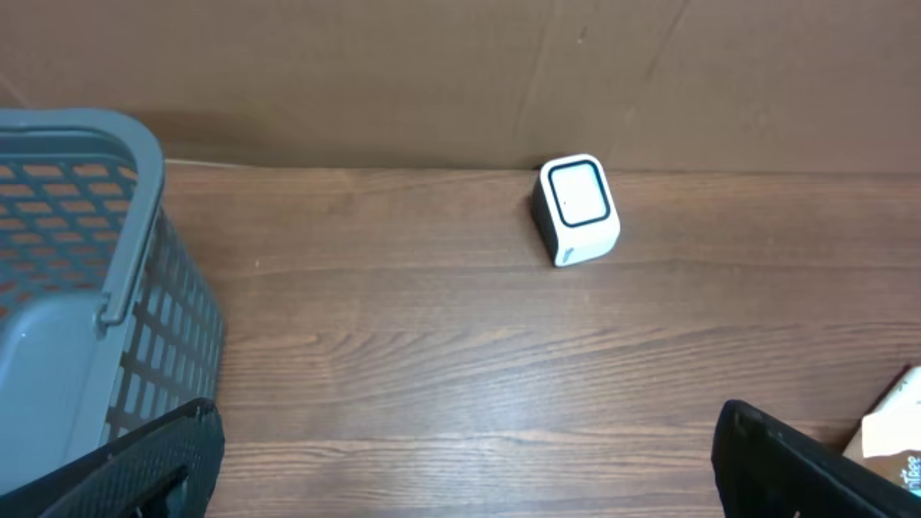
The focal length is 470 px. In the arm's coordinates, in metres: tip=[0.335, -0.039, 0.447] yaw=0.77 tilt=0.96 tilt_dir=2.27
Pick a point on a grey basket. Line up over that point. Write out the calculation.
Grey basket: pixel (112, 324)
Going straight down, the gripper lands at: (414, 498)
Gap right in the picture ≈ -0.203 m
Gap up in the picture ≈ 0.088 m
Picture right, in the arm's axes = (cos(yaw), sin(yaw)) = (cos(0.77), sin(0.77)) = (0.718, 0.696)
Picture up, in the arm's axes = (-sin(yaw), cos(yaw)) = (-0.696, 0.718)
Move = gap right · picture right + gap up · picture up = -0.203 · (0.718, 0.696) + 0.088 · (-0.696, 0.718) = (-0.207, -0.078) m
Target = tip + move = (0.335, -0.039) + (-0.207, -0.078) = (0.128, -0.117) m
Distance to move = √((-0.207)² + (-0.078)²) = 0.221 m
Already lined up (within 0.02 m)? 0.221 ≥ 0.02, so no
